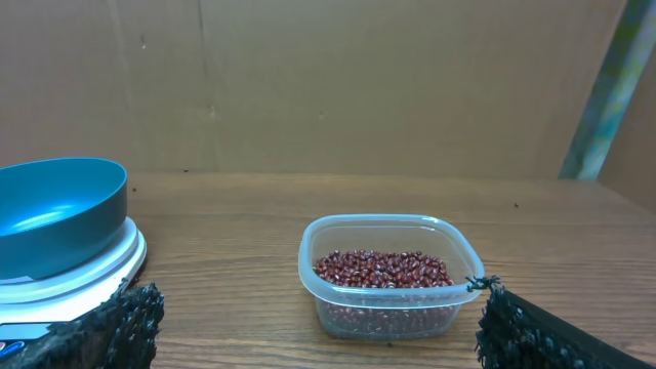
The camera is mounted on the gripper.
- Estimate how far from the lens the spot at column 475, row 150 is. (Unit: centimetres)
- 61.0 centimetres
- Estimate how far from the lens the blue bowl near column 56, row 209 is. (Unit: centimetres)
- 39.4 centimetres
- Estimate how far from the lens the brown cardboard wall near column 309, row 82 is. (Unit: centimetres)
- 55.9 centimetres
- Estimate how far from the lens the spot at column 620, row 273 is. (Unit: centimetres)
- 39.2 centimetres
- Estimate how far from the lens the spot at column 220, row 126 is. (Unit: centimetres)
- 59.2 centimetres
